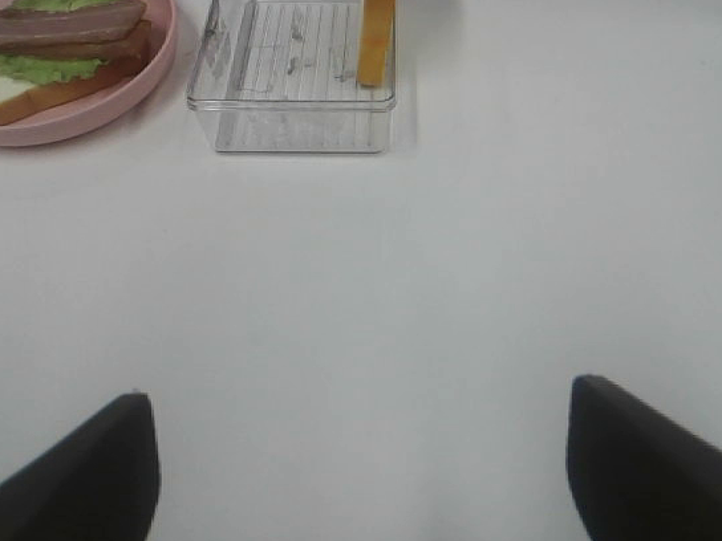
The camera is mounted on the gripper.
Say whether the surface at x=477, y=186 is located less than 1 m from the camera that shot this. (Y/N)
Y.
I'm wondering how far the sandwich located at x=43, y=47 is from the plate located at x=63, y=129. [m] A rough figure will do.
0.07 m.
Tell me which of the plate located at x=63, y=129 and the surface at x=574, y=521 is more distant from the lens.
The plate located at x=63, y=129.
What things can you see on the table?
There is a pink dish holding a sandwich with lettuce, and a clear plastic container with a yellow-orange item in it.
Tell me whether the surface at x=432, y=314 is closer to the camera than the sandwich located at x=43, y=47. (Y/N)
Y.
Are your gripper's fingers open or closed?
The gripper's two dark fingers are spread wide open.
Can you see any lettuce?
Yes, there is some.
